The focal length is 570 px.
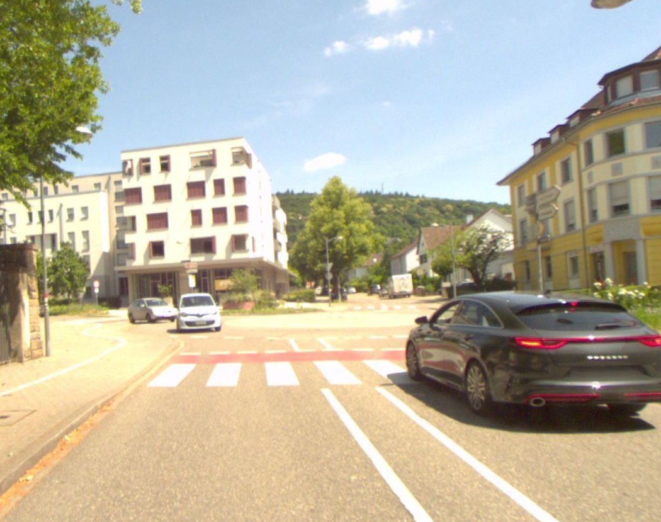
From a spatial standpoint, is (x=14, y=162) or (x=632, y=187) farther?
(x=632, y=187)

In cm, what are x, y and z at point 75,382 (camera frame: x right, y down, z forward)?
(-486, 228, 999)

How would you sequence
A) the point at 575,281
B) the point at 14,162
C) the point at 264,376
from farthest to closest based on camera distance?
the point at 575,281
the point at 14,162
the point at 264,376

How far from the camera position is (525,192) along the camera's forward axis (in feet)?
175

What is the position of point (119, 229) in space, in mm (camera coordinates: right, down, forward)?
(-25665, -3889, 65336)

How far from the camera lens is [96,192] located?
6415 centimetres

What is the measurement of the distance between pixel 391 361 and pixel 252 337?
8.27 metres

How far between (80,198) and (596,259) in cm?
5239

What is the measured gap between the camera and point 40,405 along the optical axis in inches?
302

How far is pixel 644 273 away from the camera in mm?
36284

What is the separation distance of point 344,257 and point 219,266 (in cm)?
1298

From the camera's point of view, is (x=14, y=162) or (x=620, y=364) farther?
(x=14, y=162)

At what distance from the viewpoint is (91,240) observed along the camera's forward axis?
210ft

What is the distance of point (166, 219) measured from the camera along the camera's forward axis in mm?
57222

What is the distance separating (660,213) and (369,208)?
3026 centimetres

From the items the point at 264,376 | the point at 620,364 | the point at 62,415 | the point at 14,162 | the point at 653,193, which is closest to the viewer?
the point at 620,364

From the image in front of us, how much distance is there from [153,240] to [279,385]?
50.6 m

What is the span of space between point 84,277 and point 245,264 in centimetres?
1779

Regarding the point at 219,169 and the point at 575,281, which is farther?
the point at 219,169

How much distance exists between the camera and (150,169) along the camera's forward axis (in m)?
63.1

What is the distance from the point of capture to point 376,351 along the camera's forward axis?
49.6 feet

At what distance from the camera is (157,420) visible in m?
7.10

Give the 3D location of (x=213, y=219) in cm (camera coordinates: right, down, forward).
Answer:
(-1232, -419, 5705)
